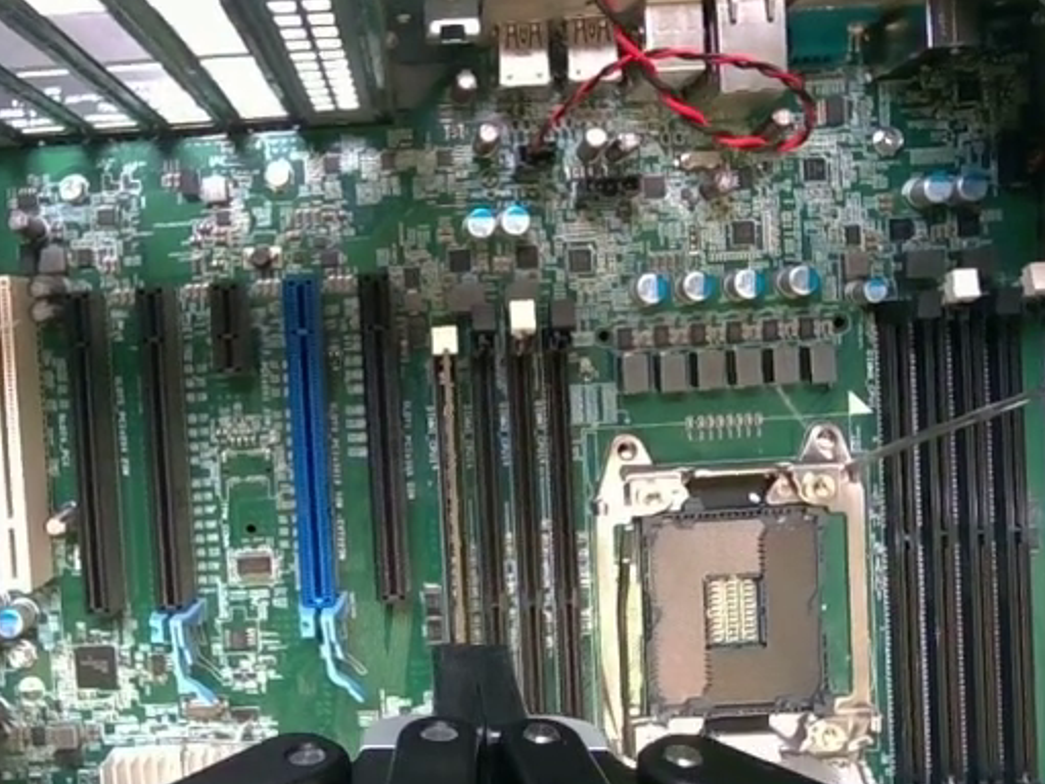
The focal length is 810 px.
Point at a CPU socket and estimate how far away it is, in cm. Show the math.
Location: (737, 608)
Edge pixels: (598, 603), (871, 592)
Size in pixels = √((871 − 598)² + (603 − 592)²) = 273 px
Real size ≈ 7.8 cm
Depth = focal length × real size ÷ size in pixels = 810 × 7.8 ÷ 273 = 23.1 cm
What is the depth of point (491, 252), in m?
0.227
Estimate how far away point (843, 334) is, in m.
0.225
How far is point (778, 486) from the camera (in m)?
0.225
